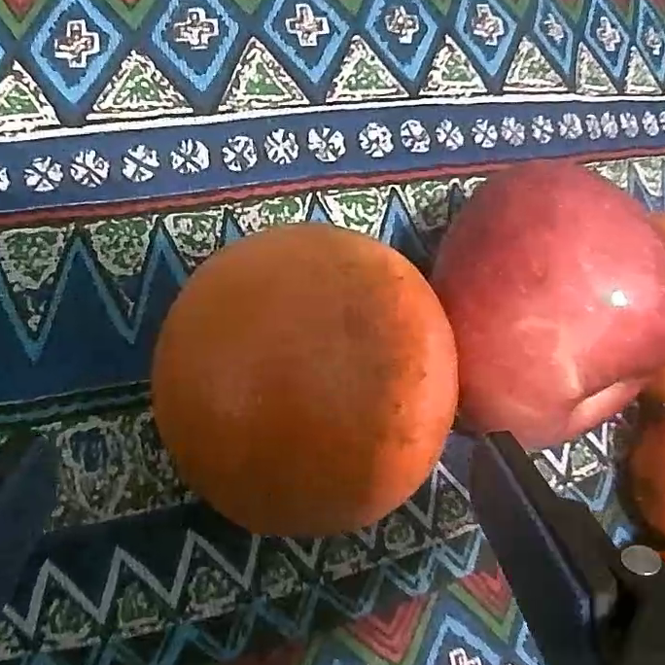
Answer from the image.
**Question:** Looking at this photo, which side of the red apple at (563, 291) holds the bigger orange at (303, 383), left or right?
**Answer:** Left.

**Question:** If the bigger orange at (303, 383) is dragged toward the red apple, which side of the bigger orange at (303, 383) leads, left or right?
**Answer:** Right.

